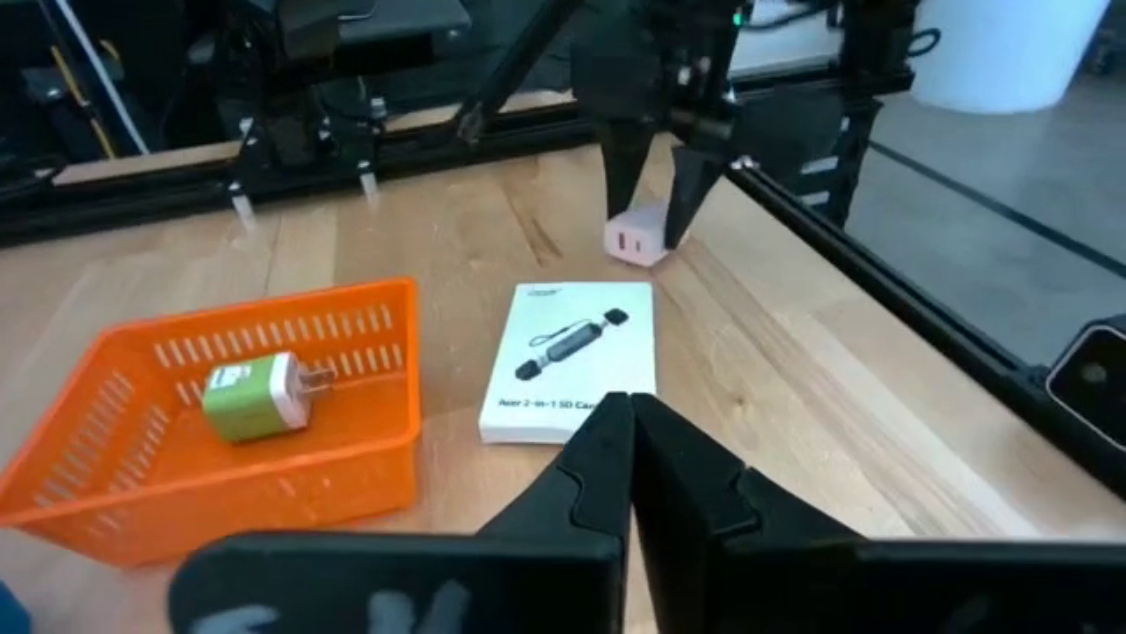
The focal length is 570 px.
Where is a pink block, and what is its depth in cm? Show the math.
Pixel: (630, 238)
Edges: (632, 207), (637, 265)
Apparent size = √((637 − 632)² + (265 − 207)²) = 58 px
Real size ≈ 4.0 cm
Distance from the camera = focal length × real size / apparent size = 570 × 4.0 / 58 = 39.3 cm
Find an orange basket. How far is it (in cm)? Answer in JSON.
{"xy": [111, 434], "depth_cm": 25.7}
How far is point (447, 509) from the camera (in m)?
0.25
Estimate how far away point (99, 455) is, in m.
0.25
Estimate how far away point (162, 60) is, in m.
0.70
